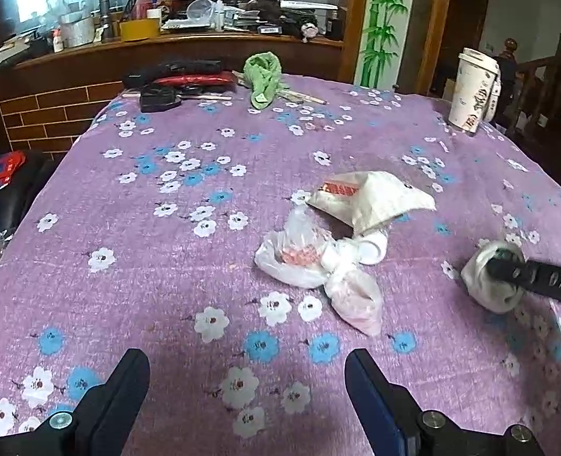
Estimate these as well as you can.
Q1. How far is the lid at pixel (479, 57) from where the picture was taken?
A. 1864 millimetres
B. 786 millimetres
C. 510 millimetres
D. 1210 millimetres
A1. C. 510 millimetres

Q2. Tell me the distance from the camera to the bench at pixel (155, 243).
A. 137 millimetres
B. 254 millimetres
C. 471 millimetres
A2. B. 254 millimetres

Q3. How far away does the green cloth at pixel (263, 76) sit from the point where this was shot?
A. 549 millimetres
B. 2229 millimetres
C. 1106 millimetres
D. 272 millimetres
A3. A. 549 millimetres

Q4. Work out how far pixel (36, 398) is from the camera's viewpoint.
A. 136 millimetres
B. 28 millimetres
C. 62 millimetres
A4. A. 136 millimetres

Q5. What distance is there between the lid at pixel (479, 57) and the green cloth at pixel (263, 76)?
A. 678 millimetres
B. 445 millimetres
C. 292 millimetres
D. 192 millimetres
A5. B. 445 millimetres

